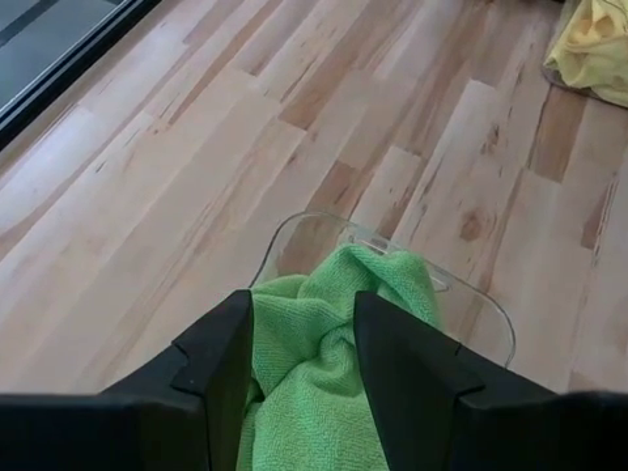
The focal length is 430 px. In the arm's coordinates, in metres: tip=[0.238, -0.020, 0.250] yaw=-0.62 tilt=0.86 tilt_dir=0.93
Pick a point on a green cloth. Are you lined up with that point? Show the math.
Green cloth: pixel (309, 431)
Where the gripper would land, going straight down: (283, 406)
Gap right in the picture ≈ 0.014 m
Gap up in the picture ≈ -0.015 m
Picture right, in the arm's axes = (cos(yaw), sin(yaw)) = (cos(-0.62), sin(-0.62)) = (0.814, -0.581)
Picture up, in the arm's axes = (-sin(yaw), cos(yaw)) = (0.581, 0.814)
Move = gap right × picture right + gap up × picture up = 0.014 × (0.814, -0.581) + (-0.015) × (0.581, 0.814) = (0.003, -0.020) m
Goal = tip + move = (0.238, -0.020) + (0.003, -0.020) = (0.241, -0.040) m
Distance to move = √(0.003² + (-0.020)²) = 0.02022 m
Lined up (within 0.02 m)? 0.02022 ≥ 0.02, so no
